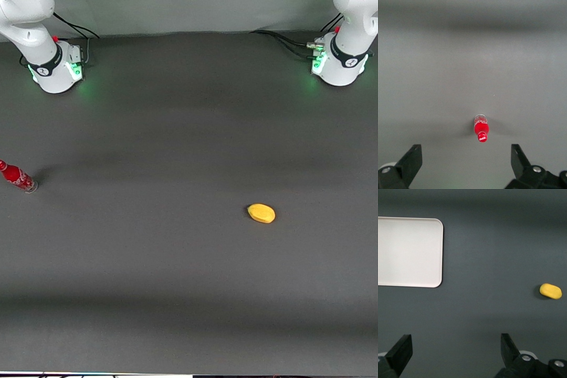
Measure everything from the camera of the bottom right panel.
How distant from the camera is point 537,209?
553 mm

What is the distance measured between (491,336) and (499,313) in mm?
93

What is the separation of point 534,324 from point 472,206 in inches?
19.21

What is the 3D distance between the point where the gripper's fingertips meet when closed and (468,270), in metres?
0.408

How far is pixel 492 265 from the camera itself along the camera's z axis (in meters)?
0.559

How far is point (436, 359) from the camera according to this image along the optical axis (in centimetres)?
57.6

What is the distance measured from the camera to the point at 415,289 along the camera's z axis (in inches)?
21.87

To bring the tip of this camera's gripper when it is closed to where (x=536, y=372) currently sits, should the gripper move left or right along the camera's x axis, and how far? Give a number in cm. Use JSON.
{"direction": "right", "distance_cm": 5.9}

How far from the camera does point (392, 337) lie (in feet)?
1.847

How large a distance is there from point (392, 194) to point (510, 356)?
0.640 meters

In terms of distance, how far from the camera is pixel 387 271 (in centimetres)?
54.6

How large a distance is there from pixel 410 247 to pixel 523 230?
413 millimetres

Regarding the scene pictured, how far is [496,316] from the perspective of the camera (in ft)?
1.879

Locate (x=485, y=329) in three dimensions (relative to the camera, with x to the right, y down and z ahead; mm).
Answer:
(49, 174, 575)

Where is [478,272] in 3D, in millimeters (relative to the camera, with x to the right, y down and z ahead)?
(20, -41, 559)

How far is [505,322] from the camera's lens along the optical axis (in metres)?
0.576

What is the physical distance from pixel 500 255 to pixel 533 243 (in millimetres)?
125

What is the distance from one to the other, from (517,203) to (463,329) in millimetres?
496

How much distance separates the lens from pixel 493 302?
56.8 cm

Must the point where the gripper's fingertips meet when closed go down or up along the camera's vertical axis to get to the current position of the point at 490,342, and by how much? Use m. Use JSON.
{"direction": "down", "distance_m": 0.167}

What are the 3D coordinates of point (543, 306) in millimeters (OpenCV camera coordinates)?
(263, 85, 576)

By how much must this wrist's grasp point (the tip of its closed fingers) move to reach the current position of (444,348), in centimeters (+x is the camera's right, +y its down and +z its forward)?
(-8.7, 19.6, 41.2)
